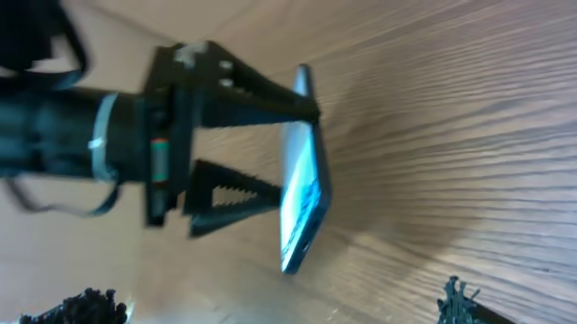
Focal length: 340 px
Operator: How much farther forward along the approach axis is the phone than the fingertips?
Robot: about 0.104m
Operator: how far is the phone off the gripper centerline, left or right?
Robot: right 0.015m
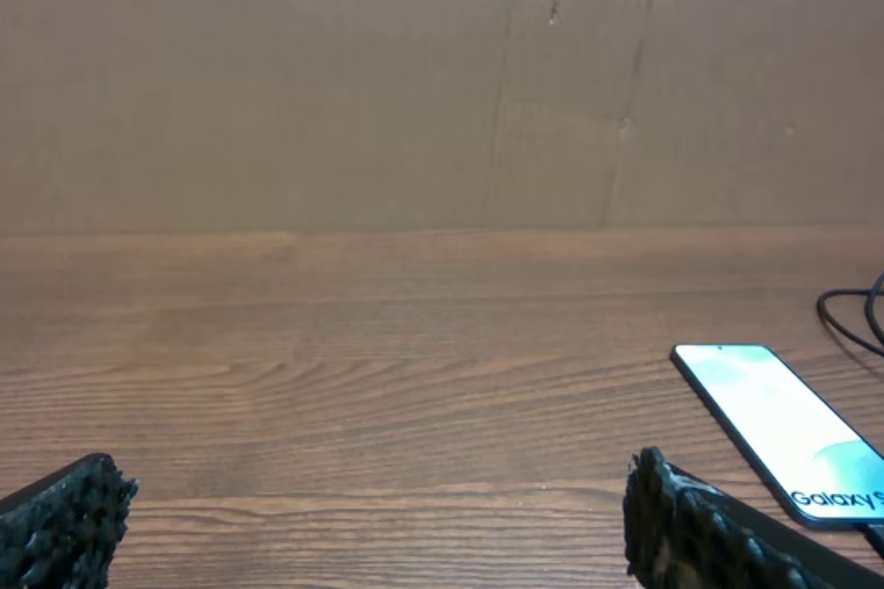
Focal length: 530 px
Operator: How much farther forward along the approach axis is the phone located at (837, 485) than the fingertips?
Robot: about 0.149m
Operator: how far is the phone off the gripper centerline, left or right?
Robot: right 0.256m
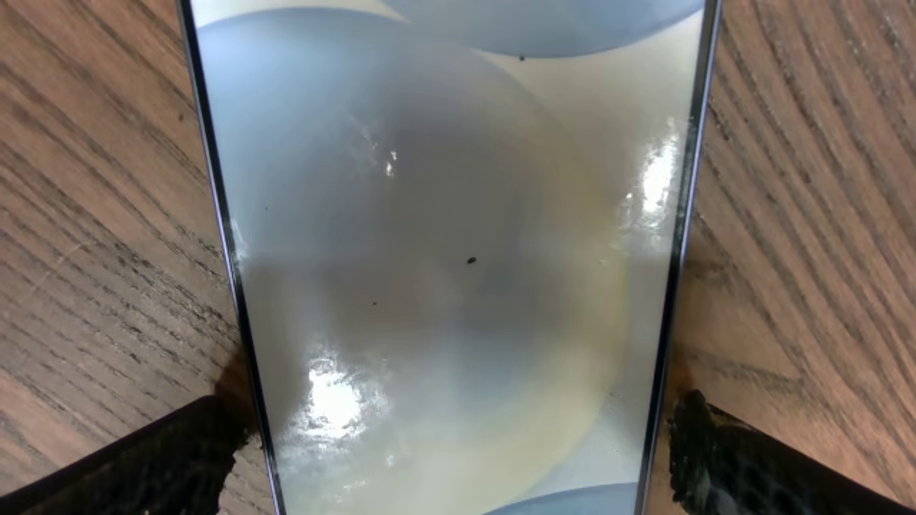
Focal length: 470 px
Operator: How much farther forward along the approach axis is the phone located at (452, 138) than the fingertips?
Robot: about 0.009m
